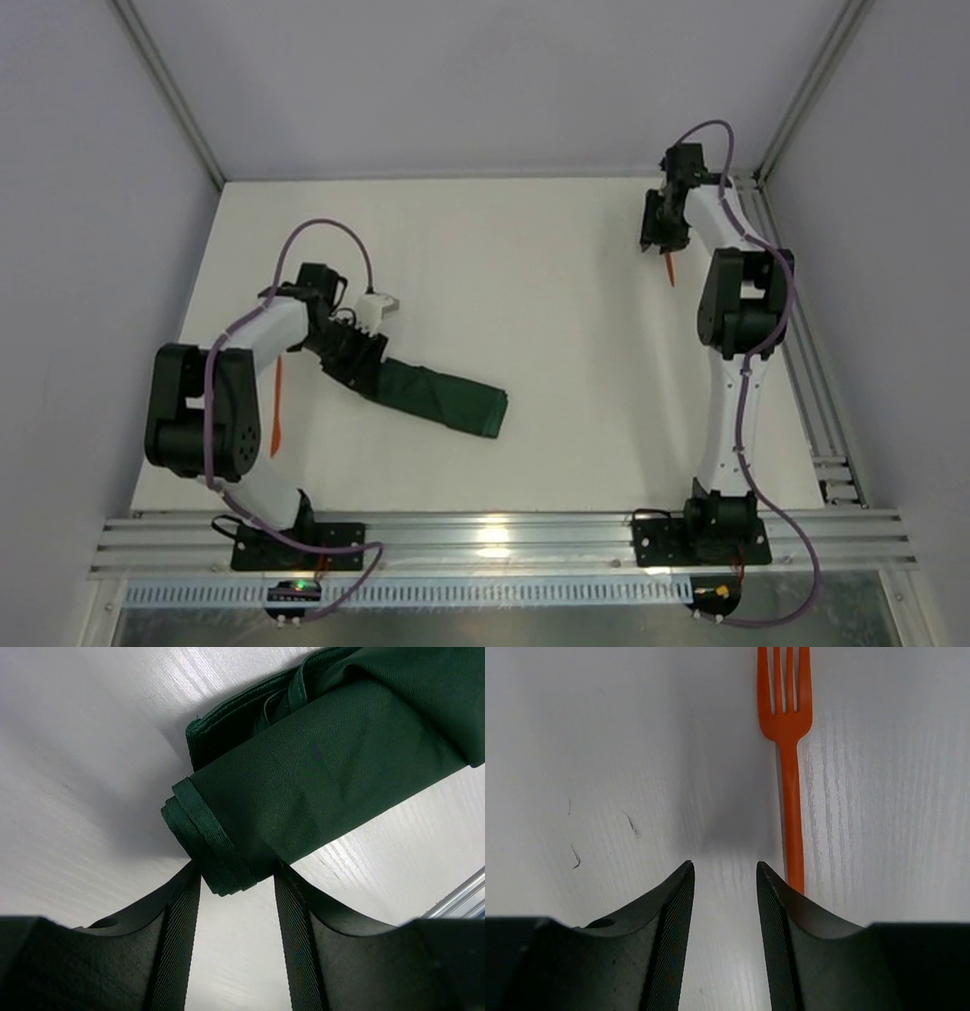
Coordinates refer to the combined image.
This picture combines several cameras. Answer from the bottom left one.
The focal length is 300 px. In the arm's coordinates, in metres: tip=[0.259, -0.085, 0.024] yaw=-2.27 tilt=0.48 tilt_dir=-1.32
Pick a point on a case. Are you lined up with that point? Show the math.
Case: pixel (326, 776)
Going straight down, the gripper lands at: (236, 867)
Error right in the image ≈ 0.037 m
Error up in the image ≈ 0.047 m
Image right, in the arm's axes = (cos(yaw), sin(yaw)) = (cos(-2.27), sin(-2.27)) = (-0.644, -0.765)
Image up, in the arm's axes = (-sin(yaw), cos(yaw)) = (0.765, -0.644)
Move = error right × image right + error up × image up = 0.037 × (-0.644, -0.765) + 0.047 × (0.765, -0.644) = (0.012, -0.059) m
Goal = tip + move = (0.259, -0.085) + (0.012, -0.059) = (0.271, -0.144) m
Distance to move = √(0.012² + (-0.059)²) = 0.060 m
Lined up (within 0.02 m)? 0.060 ≥ 0.02, so no
